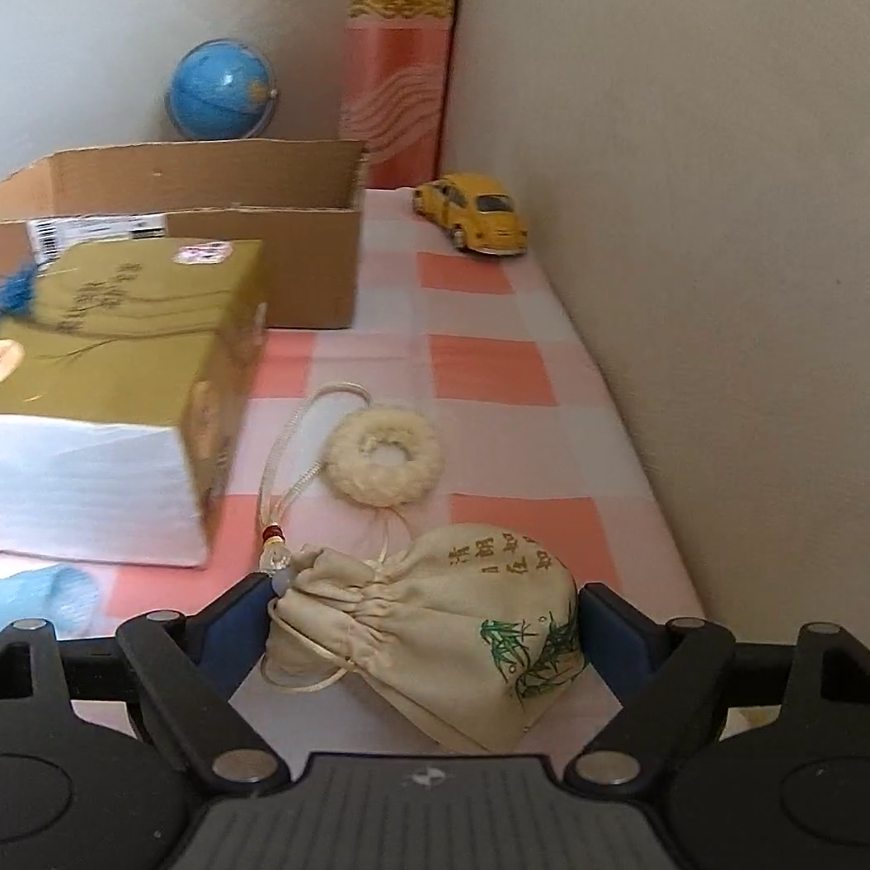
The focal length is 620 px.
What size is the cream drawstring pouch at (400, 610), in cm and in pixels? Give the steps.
True size: about 6.5 cm
Endpoints: (293, 570), (576, 676)
Size in the image = sqrt((576 - 293)^2 + (676 - 570)^2) = 302 px
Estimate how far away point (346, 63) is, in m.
0.764
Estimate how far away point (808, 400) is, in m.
0.155
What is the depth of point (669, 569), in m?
0.202
